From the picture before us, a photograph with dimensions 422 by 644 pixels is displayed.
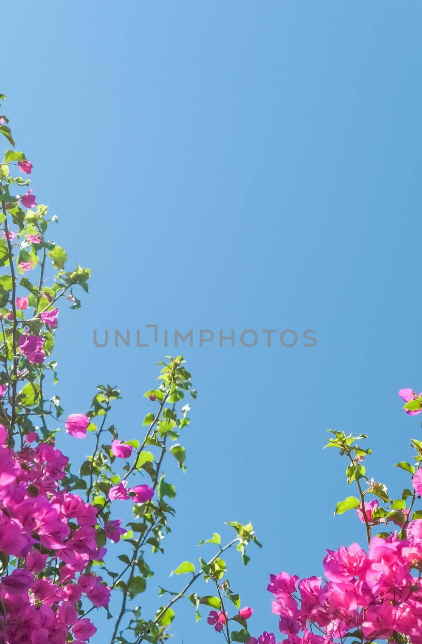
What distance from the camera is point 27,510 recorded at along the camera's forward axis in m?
1.48

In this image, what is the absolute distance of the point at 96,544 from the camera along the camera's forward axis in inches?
76.4

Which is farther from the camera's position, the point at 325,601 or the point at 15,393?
the point at 15,393

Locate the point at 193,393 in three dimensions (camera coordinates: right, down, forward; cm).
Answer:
(-8, 33, 279)

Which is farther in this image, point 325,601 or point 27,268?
point 27,268

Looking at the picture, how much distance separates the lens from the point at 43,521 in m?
1.52

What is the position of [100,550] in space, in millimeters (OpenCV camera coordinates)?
(-408, 847, 2224)

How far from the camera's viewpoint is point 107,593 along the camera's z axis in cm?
201

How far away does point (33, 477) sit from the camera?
2049mm

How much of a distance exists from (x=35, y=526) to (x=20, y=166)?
144 centimetres

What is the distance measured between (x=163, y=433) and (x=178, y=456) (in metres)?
0.13

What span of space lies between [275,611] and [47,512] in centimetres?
68

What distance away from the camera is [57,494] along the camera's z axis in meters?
2.03

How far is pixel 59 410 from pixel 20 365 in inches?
11.6

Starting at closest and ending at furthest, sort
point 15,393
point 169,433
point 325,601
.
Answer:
point 325,601
point 15,393
point 169,433

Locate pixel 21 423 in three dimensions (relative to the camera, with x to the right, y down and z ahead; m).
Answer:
(-0.68, 0.36, 2.16)

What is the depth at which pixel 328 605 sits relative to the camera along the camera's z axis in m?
1.43

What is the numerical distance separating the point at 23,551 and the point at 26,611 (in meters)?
0.14

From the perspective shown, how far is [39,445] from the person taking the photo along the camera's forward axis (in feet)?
7.06

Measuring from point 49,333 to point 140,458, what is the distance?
2.21 feet

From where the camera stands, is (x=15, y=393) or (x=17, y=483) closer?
(x=17, y=483)

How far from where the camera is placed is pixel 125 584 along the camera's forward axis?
95.1 inches

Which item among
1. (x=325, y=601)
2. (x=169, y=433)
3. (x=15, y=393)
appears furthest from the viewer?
(x=169, y=433)
